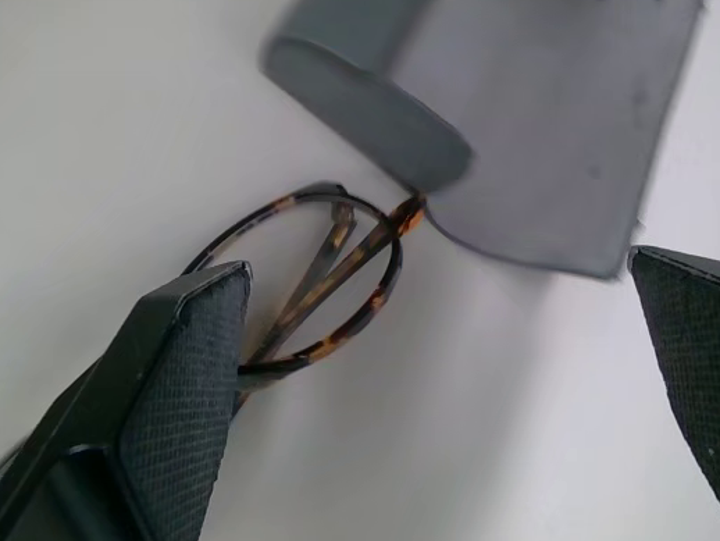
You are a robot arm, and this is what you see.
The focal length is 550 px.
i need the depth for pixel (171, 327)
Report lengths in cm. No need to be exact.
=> 7 cm
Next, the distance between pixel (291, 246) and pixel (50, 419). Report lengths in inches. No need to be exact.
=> 3 in
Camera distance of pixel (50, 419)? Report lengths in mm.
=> 61 mm
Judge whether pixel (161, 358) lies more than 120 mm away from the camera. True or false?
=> false
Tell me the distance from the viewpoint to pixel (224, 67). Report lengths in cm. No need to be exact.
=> 13 cm
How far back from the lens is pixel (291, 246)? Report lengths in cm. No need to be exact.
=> 13 cm
